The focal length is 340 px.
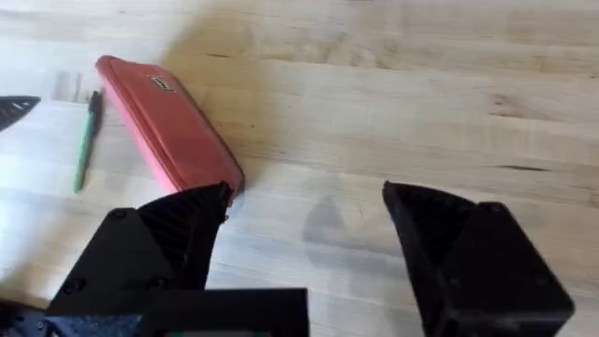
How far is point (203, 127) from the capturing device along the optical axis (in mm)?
438

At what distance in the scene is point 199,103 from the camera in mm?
470

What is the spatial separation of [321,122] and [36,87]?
441mm

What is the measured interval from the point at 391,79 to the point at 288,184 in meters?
0.186

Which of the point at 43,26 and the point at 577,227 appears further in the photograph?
the point at 43,26

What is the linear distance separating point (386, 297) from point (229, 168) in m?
0.239

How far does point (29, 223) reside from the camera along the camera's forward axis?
1.603 feet

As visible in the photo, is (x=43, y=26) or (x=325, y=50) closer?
(x=325, y=50)

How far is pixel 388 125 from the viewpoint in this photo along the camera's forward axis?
1.392ft

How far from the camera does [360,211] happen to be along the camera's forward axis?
0.415 metres

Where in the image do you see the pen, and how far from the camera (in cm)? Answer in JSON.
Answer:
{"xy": [86, 140], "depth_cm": 48.5}

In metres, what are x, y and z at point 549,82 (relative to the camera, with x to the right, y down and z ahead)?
(0.289, -0.095, 0.401)

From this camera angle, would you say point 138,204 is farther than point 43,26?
No

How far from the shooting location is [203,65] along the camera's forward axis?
47.7cm

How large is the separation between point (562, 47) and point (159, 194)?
0.534 metres

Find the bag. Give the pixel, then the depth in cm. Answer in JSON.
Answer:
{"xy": [168, 122], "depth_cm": 39.4}

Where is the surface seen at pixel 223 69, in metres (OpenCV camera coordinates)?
(-0.111, -0.129, 0.471)

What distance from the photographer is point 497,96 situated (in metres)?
0.409

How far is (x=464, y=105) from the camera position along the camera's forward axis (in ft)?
1.356
